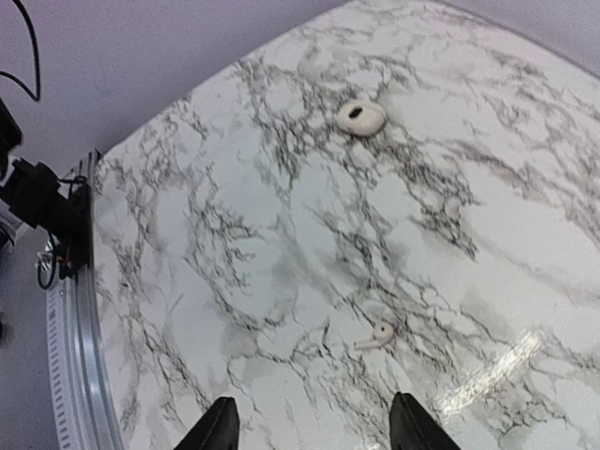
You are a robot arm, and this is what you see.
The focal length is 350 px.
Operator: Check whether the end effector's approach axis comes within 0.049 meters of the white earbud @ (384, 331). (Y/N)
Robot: N
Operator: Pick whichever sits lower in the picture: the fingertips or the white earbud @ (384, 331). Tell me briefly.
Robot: In the picture, the fingertips appear lower than the white earbud @ (384, 331).
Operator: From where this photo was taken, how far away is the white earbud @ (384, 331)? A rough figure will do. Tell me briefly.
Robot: Close to 0.25 meters.
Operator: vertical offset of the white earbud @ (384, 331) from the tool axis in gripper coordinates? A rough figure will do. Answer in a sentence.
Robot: The gripper should go 0.09 meters down.
